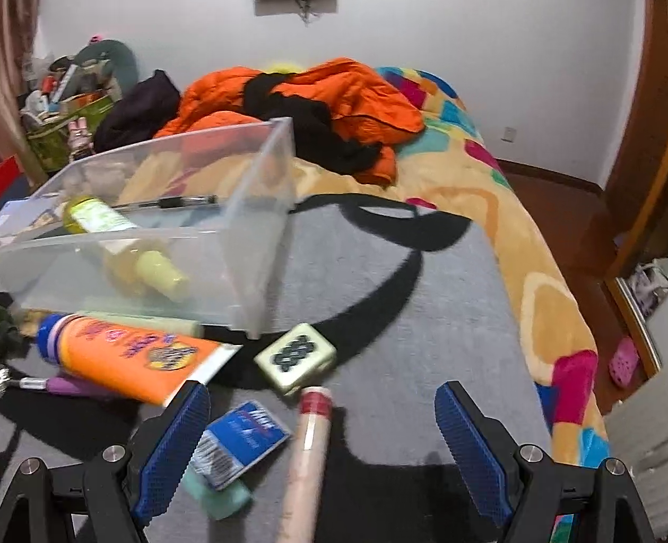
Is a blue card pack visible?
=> yes
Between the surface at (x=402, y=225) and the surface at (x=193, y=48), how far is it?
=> roughly 184.7 cm
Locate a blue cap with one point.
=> (x=52, y=338)
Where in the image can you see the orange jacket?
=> (x=353, y=97)
